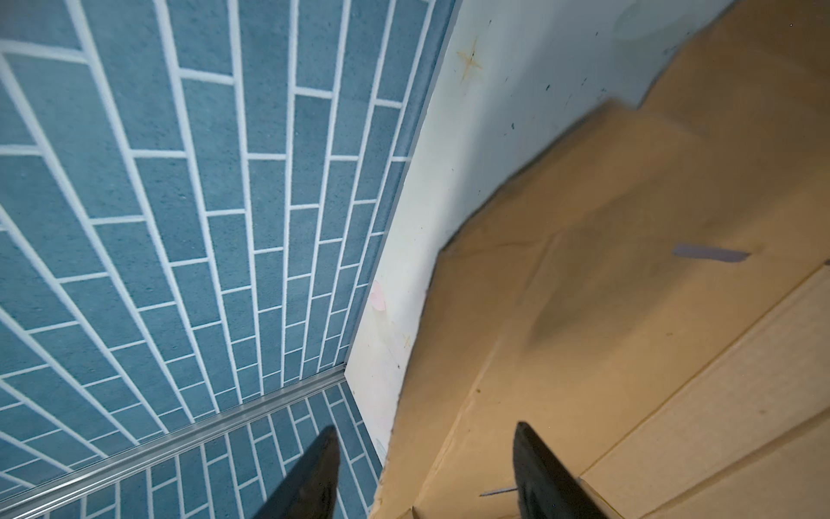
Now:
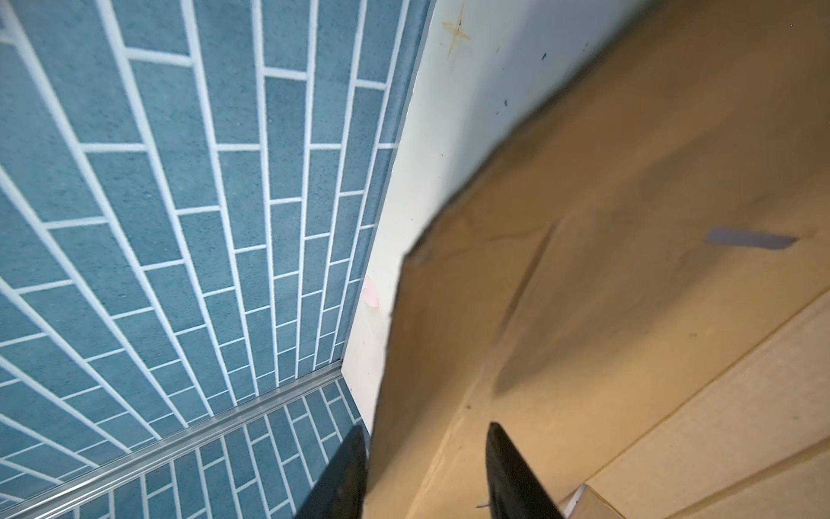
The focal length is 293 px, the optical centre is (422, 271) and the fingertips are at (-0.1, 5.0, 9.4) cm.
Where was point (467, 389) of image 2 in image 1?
[479, 371]
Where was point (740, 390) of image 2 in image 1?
[716, 387]
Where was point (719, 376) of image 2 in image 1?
[698, 374]
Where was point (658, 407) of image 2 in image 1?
[645, 402]
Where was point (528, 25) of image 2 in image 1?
[534, 60]
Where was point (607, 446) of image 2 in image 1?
[601, 439]
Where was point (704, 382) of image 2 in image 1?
[685, 379]
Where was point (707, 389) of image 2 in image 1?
[687, 385]
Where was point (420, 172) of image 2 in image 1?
[432, 185]
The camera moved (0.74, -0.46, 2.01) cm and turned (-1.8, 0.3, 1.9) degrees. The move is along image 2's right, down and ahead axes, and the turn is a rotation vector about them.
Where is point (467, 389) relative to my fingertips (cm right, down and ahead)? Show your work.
In image 1: (479, 371)
Lens distortion: small
Without the rotation = (479, 371) rotated by (1.8, -0.3, -1.9) degrees = (480, 359)
Disparity in y = 359 − 389 = -30 px
Pixels from centre = 359 − 271 = 88 px
Depth = (focal length × move down − pixels from centre × move ahead) ÷ disparity = (293 × (-0.46) − 88 × 2.01) ÷ (-30) = (-134.78 − 176.88) ÷ (-30) = -311.66 ÷ (-30) = 10.4 cm
Right of the camera ≈ 1.6 cm
Down from the camera ≈ 3.9 cm
Offset = (right, down, depth) − fingertips = (1.6, 3.9, 10.4) − (-0.1, 5.0, 9.4) = (1.7, -1.1, 1.0) cm
Would the fingertips close on that exact spot? maybe
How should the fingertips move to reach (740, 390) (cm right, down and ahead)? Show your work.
In image 1: (716, 387)
Lens distortion: small
Without the rotation = (716, 387) rotated by (1.8, -0.3, -1.9) degrees = (713, 366)
Disparity in x = 713 − 740 = -27 px
Pixels from centre = 713 − 422 = 291 px
Depth = (focal length × move right − pixels from centre × move ahead) ÷ disparity = (293 × 0.74 − 291 × 2.01) ÷ (-27) = (216.82 − 584.91) ÷ (-27) = -368.09 ÷ (-27) = 13.6 cm
Right of the camera ≈ 14.9 cm
Down from the camera ≈ 5.2 cm
Offset = (right, down, depth) − fingertips = (14.9, 5.2, 13.6) − (-0.1, 5.0, 9.4) = (15.0, 0.2, 4.2) cm
Would the fingertips close on that exact spot? no
